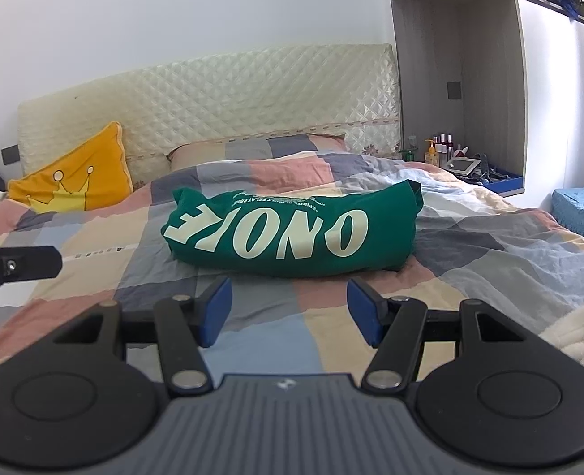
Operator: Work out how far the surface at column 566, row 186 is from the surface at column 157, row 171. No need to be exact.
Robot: 193 centimetres
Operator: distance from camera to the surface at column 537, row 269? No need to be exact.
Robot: 43 centimetres
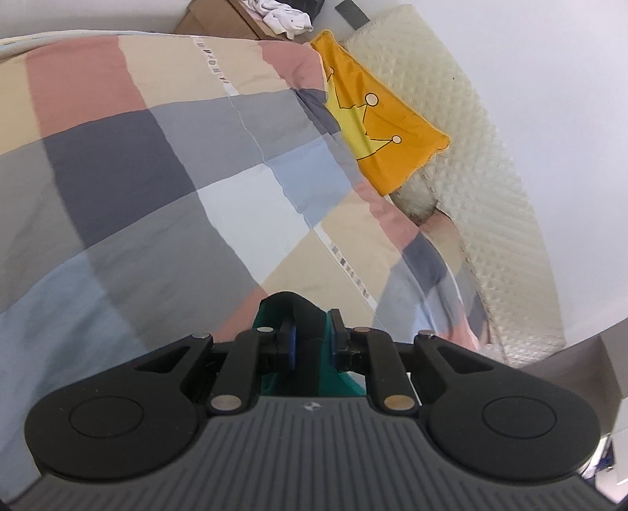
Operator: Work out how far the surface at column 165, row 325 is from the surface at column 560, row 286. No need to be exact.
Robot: 156 centimetres
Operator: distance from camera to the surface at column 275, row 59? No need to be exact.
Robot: 72 centimetres
